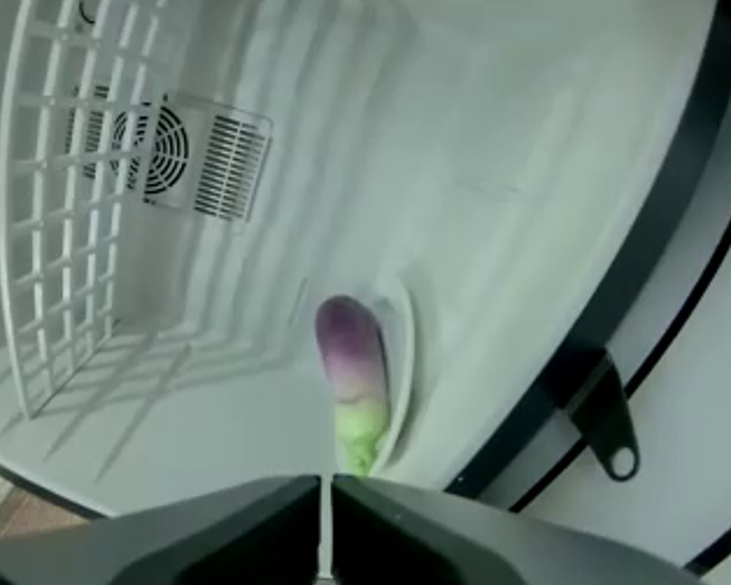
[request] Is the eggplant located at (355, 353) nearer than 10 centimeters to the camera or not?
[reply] Nope
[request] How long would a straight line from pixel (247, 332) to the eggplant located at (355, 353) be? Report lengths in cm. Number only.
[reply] 17.0
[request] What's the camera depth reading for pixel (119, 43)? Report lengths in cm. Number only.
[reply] 17.0
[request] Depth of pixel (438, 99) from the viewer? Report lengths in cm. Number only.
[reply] 27.1
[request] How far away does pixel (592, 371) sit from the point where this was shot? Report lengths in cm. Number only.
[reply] 13.2
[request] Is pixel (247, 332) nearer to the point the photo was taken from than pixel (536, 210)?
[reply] Nope
